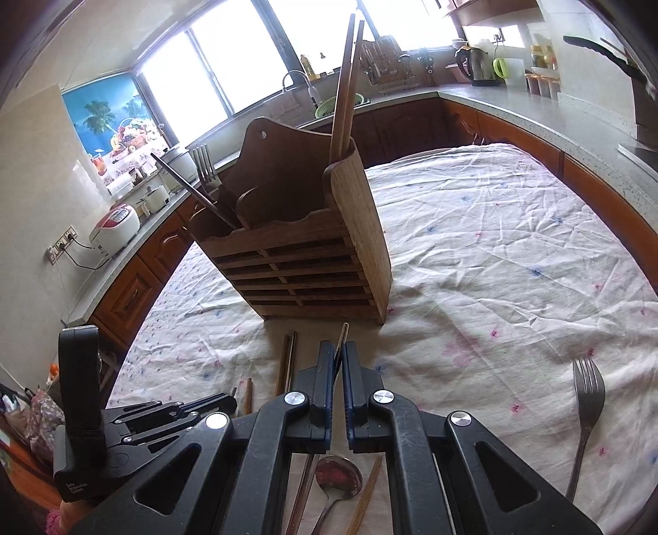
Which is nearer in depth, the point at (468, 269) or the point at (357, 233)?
point at (357, 233)
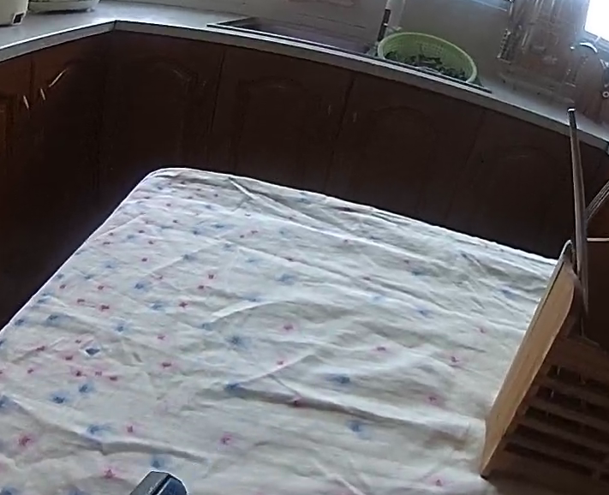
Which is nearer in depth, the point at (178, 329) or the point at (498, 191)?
point at (178, 329)
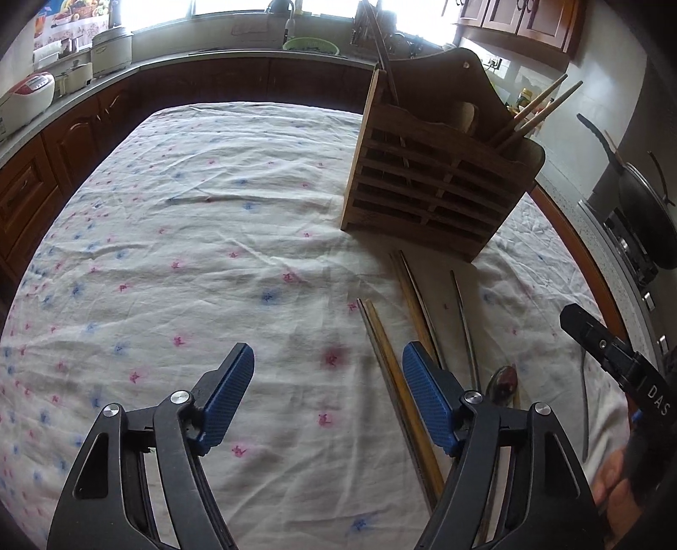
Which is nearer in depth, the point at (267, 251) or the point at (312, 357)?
point at (312, 357)
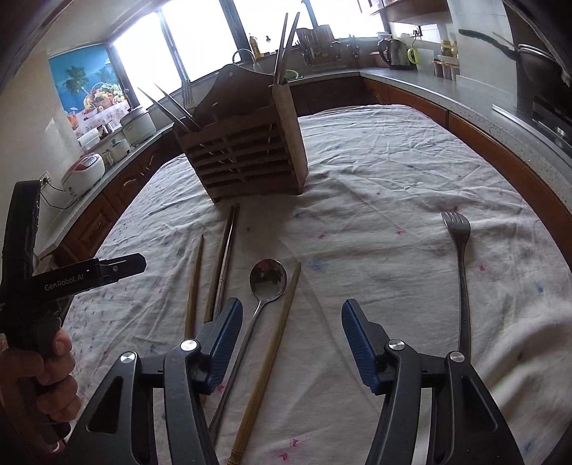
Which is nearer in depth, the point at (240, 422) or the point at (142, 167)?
point at (240, 422)
